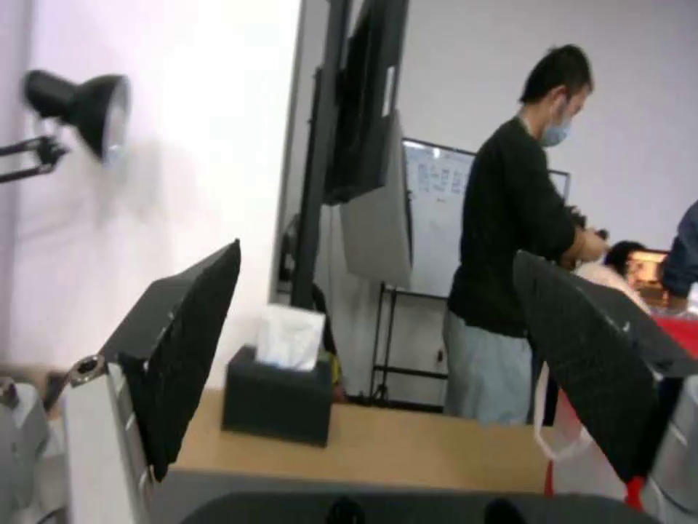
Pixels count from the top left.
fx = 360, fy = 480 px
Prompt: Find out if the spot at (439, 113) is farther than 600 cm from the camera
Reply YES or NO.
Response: NO.

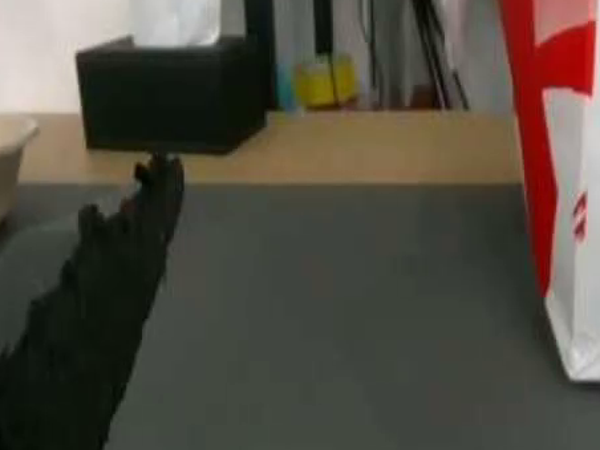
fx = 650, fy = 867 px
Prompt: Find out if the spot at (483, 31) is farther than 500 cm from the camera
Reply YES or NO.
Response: NO.

